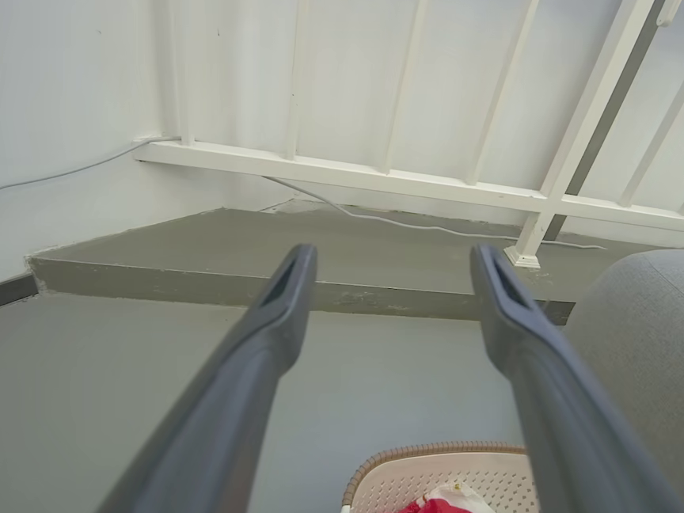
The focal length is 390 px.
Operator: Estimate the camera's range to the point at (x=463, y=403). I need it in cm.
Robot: about 64 cm
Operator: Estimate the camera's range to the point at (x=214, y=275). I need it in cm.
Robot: about 71 cm
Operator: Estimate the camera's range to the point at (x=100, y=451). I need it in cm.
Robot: about 52 cm
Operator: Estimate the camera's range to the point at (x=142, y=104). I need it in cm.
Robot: about 67 cm
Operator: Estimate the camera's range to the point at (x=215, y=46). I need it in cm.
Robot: about 70 cm
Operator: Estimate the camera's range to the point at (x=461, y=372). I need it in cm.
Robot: about 69 cm
